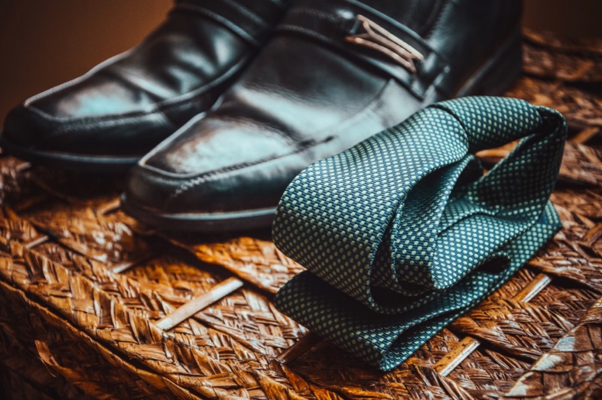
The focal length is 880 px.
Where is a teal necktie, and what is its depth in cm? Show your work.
Pixel: (417, 224)
Edge pixels: (292, 316), (561, 118)
Span in the image = √((561 - 292)² + (316 - 118)²) = 334 px
True span ≈ 15.4 cm
Distance from the camera = focal length × true span / span in the image = 880 × 15.4 / 334 = 40.6 cm
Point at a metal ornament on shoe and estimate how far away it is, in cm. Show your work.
Pixel: (386, 44)
Edge pixels: (356, 17), (421, 60)
Span in the image = √((421 - 356)² + (60 - 17)²) = 78 px
True span ≈ 4.6 cm
Distance from the camera = focal length × true span / span in the image = 880 × 4.6 / 78 = 51.9 cm
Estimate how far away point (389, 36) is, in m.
0.527
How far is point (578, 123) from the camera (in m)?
0.569
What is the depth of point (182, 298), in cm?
45.3
